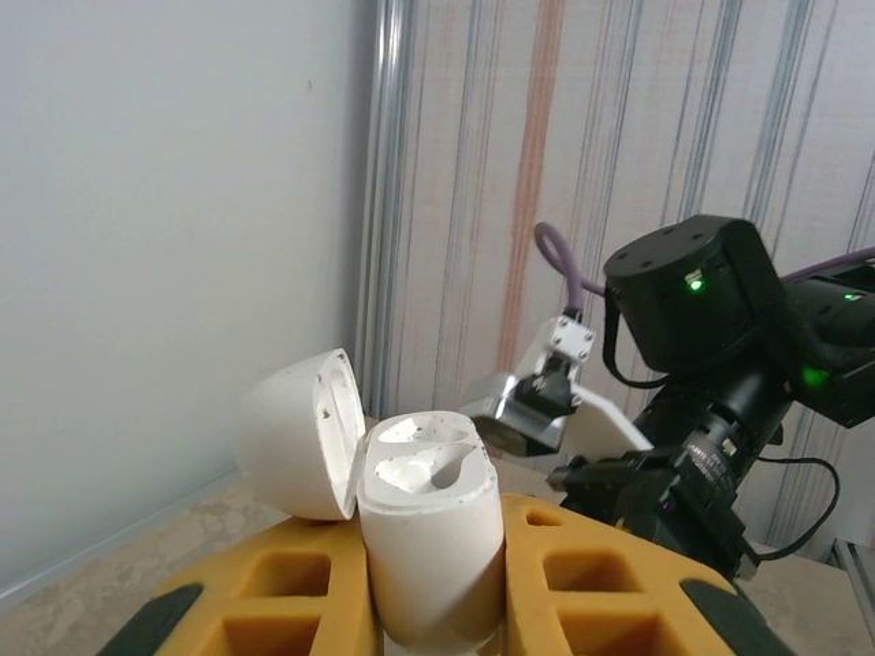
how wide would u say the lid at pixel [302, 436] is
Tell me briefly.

It's about 1.9 cm across.

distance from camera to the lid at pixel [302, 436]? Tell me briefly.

Roughly 7.1 cm.

